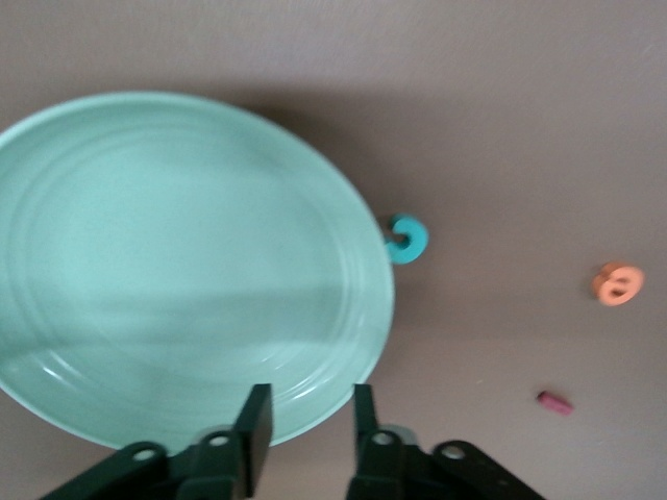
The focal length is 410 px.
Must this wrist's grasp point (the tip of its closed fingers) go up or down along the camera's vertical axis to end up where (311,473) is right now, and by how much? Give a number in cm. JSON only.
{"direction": "down", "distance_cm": 9.6}

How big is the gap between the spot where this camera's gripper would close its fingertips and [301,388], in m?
0.070

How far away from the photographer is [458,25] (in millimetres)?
170

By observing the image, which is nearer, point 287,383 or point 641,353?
point 287,383

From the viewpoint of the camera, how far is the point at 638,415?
0.299m

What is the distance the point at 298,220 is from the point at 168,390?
5.00 inches

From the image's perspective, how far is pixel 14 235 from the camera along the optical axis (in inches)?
7.03

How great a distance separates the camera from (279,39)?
16.5 cm

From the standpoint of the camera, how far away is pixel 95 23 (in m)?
0.156

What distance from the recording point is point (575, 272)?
0.770ft

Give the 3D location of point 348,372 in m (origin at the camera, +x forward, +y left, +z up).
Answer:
(0.221, -0.007, -0.065)

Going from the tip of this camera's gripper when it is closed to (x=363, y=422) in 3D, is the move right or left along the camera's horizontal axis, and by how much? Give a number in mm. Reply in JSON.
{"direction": "right", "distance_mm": 19}

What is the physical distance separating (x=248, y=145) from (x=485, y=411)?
0.236m

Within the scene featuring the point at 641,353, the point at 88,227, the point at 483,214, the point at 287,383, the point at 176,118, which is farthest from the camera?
the point at 641,353

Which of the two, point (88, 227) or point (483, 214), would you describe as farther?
point (483, 214)

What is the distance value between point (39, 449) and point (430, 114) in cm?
30.4

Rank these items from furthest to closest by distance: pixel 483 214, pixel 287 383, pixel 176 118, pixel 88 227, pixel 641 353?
pixel 641 353 → pixel 287 383 → pixel 483 214 → pixel 88 227 → pixel 176 118

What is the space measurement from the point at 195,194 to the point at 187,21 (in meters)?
0.070

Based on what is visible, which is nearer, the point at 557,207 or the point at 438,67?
the point at 438,67

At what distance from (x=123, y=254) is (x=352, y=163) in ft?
0.391

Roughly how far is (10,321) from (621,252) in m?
0.326

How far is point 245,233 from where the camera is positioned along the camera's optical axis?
0.197 metres

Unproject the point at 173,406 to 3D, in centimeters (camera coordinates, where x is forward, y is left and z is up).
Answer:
(23.3, 9.5, -8.8)

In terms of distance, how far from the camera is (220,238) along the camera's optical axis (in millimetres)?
197

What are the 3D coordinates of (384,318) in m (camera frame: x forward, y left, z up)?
(0.204, -0.024, -0.032)

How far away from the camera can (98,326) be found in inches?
8.22

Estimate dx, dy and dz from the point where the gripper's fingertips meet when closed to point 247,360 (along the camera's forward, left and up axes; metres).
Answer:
(0.064, 0.040, 0.002)
